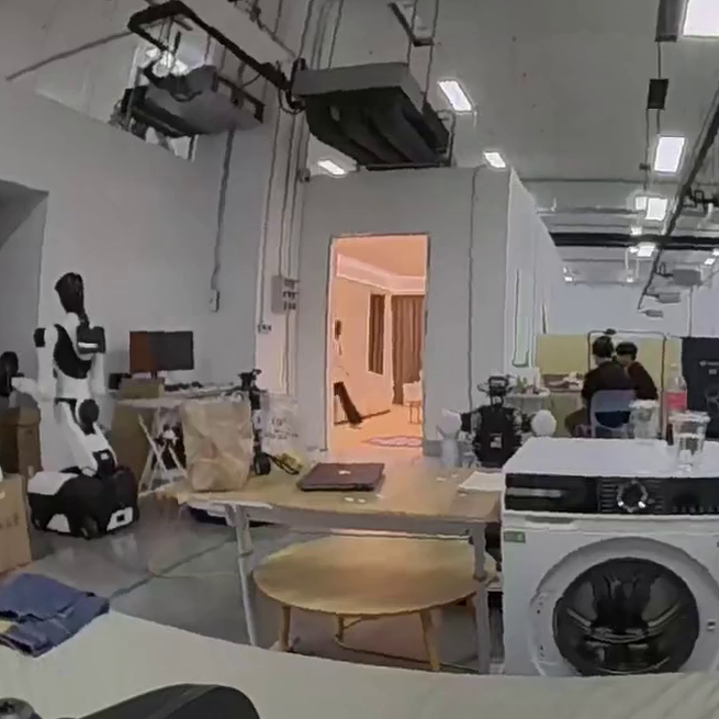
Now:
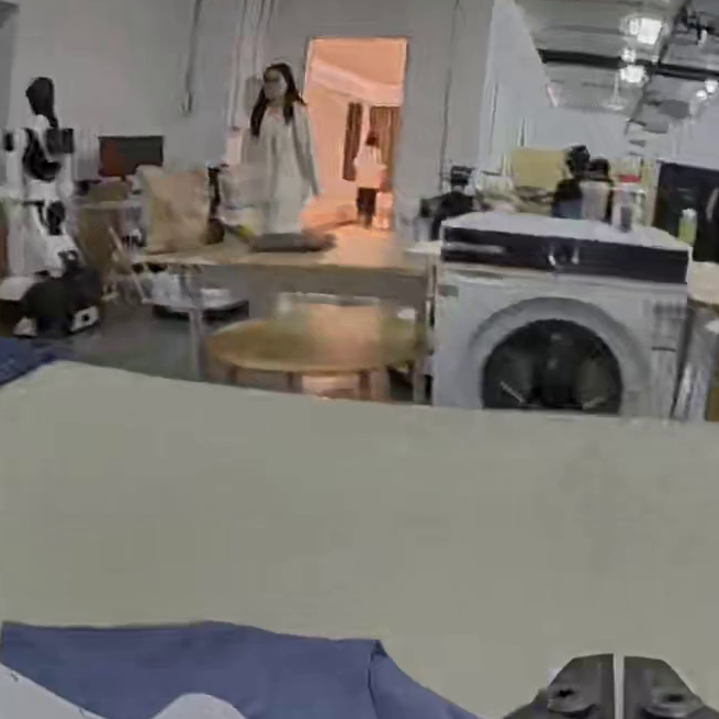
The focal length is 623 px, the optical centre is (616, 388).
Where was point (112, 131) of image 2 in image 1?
[142, 326]
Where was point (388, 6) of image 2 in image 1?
[405, 201]
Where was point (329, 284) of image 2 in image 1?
[383, 525]
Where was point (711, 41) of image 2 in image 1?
[717, 211]
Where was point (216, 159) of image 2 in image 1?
[248, 361]
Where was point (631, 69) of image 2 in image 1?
[641, 244]
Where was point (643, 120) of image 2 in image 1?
[656, 291]
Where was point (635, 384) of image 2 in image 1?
[712, 616]
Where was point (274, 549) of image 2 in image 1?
out of view
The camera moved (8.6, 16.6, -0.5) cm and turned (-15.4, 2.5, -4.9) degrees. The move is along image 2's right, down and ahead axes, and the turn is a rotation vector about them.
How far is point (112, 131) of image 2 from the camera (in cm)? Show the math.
In image 1: (142, 326)
Lens distortion: too large to triangulate
Depth ≈ 395.7 cm
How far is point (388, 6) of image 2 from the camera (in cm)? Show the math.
In image 1: (405, 201)
Lens distortion: too large to triangulate
Depth ≈ 525.6 cm
